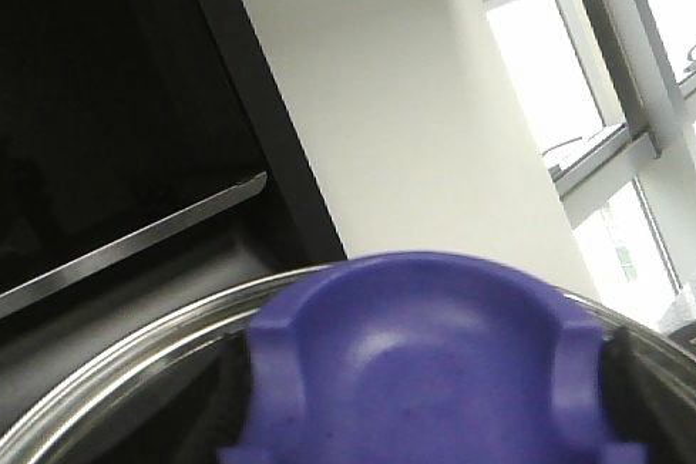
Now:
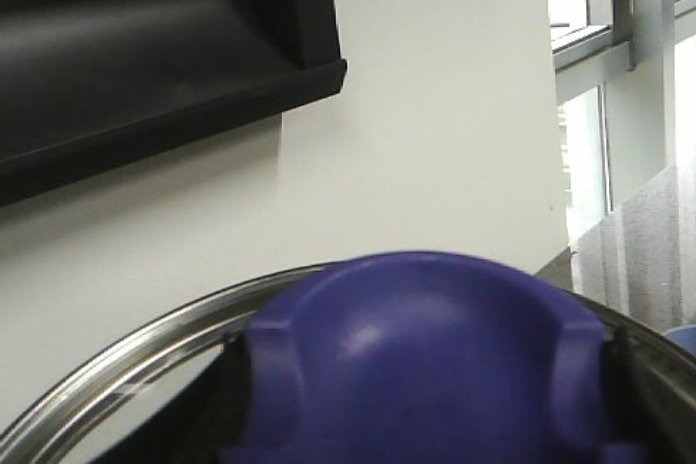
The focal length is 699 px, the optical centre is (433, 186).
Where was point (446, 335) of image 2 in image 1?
moved
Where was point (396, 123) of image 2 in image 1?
hidden
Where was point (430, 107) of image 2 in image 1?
hidden
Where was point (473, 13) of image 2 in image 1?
[467, 186]
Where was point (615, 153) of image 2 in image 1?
[668, 236]
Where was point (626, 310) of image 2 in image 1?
hidden
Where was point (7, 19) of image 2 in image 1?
[88, 330]
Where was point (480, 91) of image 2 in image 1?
[492, 249]
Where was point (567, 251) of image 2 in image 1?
hidden
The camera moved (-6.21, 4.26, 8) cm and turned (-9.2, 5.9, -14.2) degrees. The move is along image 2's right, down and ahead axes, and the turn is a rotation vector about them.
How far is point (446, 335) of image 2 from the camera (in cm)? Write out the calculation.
Same point in image 1: it moved, so can't triangulate
Depth ≈ 11.0 cm
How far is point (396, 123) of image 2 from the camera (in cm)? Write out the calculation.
Same point in image 1: hidden, so can't triangulate
Depth ≈ 58.6 cm
